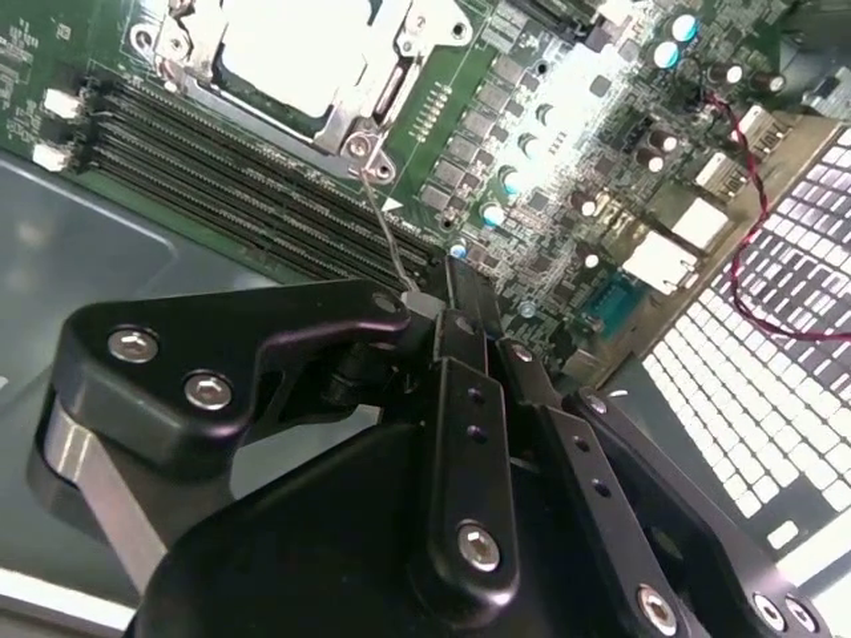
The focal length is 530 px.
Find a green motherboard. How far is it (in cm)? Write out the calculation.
Pixel: (527, 138)
Endpoints: (79, 184), (745, 184)
Span in pixels = 745 − 79 = 666 px
True span ≈ 25.5 cm
Distance from the camera = focal length × true span / span in pixels = 530 × 25.5 / 666 = 20.3 cm
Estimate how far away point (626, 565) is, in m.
0.069
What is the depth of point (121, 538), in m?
0.067
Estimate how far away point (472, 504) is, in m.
0.068
